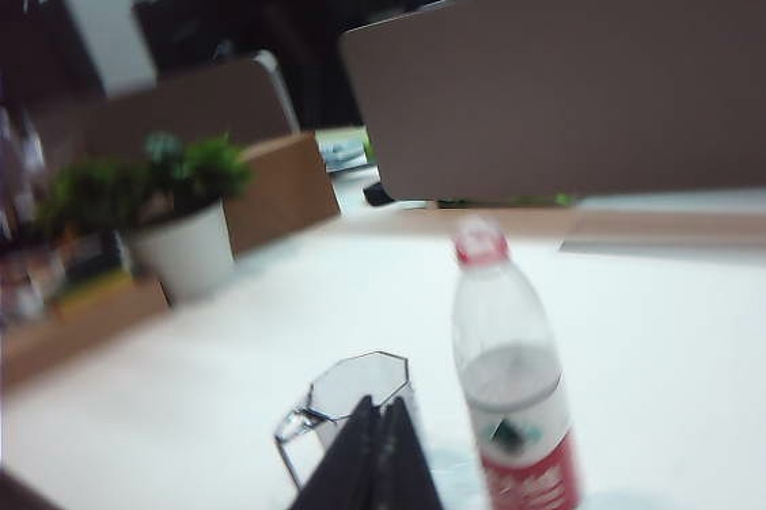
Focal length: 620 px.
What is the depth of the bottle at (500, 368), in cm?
38.5
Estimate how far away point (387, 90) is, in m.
1.044
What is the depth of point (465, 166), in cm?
103.0
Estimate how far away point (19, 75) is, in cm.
420.3
